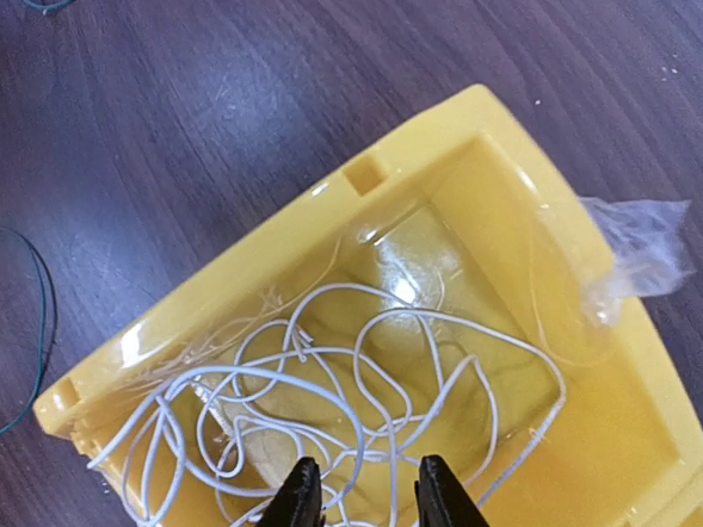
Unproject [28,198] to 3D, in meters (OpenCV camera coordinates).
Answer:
(-0.173, -0.034, 0.166)

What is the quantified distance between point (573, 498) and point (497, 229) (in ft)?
0.275

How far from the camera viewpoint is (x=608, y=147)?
155mm

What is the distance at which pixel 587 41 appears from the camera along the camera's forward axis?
0.158 meters

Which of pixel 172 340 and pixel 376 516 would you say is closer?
pixel 172 340

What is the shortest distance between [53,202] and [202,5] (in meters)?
0.125

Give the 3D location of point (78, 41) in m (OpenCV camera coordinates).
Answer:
(-0.157, -0.126, 0.170)

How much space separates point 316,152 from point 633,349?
133 mm

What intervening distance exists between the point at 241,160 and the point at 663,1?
0.860 feet

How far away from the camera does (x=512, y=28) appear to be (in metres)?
0.160

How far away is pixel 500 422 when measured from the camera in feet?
0.489

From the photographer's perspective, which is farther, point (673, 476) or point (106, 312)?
point (106, 312)

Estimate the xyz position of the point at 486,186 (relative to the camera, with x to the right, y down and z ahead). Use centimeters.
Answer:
(3.3, -1.9, 9.4)

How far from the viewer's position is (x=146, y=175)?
0.163 meters

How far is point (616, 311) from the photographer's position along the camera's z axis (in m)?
0.074

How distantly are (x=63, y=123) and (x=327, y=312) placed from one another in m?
0.171

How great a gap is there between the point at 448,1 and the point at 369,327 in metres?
0.155

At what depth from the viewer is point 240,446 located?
0.486 feet

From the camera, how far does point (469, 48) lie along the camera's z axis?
160 mm

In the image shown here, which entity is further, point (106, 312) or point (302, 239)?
point (106, 312)

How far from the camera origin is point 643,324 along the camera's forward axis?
0.075 metres
